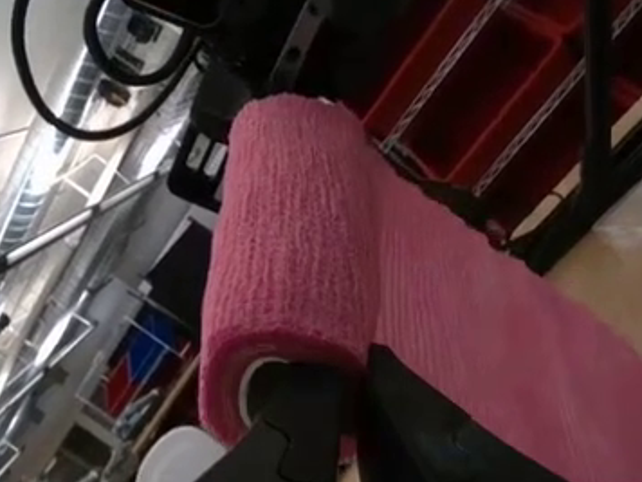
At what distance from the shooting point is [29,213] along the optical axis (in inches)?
171.66

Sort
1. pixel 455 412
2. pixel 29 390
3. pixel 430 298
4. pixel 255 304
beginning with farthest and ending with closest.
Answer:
pixel 29 390, pixel 430 298, pixel 255 304, pixel 455 412

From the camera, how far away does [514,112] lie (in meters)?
1.895

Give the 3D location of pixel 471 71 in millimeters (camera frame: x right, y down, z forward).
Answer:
(492, -555, 1964)

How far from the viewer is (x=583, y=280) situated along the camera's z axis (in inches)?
23.24

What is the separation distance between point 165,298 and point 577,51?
3991 mm

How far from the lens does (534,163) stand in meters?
1.963

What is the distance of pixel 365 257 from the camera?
0.386ft

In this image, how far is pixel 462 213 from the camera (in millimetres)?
663

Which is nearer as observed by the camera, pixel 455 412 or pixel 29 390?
pixel 455 412

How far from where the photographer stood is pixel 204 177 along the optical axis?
0.268 m

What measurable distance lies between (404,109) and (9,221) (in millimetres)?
3447

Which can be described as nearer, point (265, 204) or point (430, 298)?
point (265, 204)

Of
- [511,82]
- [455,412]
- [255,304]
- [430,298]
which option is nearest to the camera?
[455,412]

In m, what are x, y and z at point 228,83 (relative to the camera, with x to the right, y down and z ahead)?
(-0.038, -0.063, 0.237)

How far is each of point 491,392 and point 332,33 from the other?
0.517 ft

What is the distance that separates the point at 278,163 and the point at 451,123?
1978mm

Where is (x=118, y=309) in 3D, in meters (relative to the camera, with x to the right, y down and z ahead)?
(-1.863, 0.629, 5.260)

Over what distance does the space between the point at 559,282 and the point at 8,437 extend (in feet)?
18.169

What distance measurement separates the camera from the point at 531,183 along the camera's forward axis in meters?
1.977

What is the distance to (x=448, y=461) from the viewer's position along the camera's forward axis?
6.3 cm

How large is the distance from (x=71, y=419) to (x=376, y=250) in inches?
217.43

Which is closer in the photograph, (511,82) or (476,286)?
(476,286)
